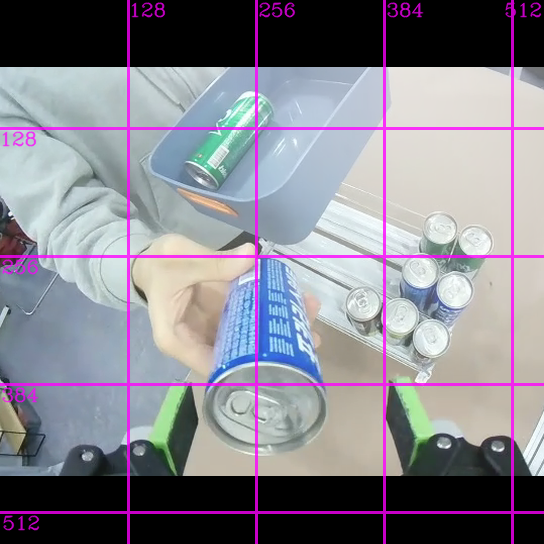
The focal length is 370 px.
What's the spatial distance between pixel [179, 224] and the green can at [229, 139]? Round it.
27 centimetres
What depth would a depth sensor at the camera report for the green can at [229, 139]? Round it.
41 centimetres
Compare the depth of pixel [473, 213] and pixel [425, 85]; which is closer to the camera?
Pixel [473, 213]
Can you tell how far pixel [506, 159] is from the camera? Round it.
62 centimetres
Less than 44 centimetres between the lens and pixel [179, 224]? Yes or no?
No
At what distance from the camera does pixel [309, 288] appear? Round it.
65 centimetres
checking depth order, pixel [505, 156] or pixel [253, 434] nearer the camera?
Pixel [253, 434]
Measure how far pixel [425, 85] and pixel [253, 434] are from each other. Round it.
87 centimetres
